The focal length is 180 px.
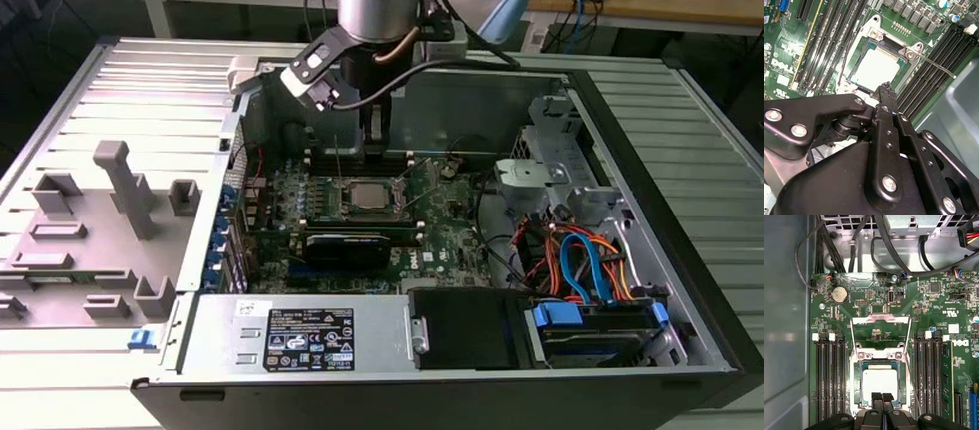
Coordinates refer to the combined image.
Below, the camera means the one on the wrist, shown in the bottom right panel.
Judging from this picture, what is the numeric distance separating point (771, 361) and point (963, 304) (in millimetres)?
226

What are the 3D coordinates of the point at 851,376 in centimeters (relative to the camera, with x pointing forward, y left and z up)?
(22.3, 2.5, -6.8)

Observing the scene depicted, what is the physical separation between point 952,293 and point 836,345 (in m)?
0.162

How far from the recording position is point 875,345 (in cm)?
22.7

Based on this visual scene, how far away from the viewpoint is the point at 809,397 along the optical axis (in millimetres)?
224

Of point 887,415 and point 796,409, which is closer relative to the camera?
point 887,415

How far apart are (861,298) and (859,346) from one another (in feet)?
0.205

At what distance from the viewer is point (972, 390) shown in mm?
220

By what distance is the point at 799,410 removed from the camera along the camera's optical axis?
209 millimetres

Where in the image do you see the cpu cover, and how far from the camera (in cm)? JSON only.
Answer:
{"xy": [882, 318], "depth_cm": 22.7}

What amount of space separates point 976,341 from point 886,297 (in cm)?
12.5

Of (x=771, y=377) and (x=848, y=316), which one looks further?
(x=848, y=316)

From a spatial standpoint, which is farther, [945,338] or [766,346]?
[945,338]

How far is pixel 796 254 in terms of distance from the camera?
0.638 feet

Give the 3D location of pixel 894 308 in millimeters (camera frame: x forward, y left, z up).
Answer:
(230, -30, 19)

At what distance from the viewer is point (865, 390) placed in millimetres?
215

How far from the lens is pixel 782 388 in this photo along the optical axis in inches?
6.46

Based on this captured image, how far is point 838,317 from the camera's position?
23.0 centimetres
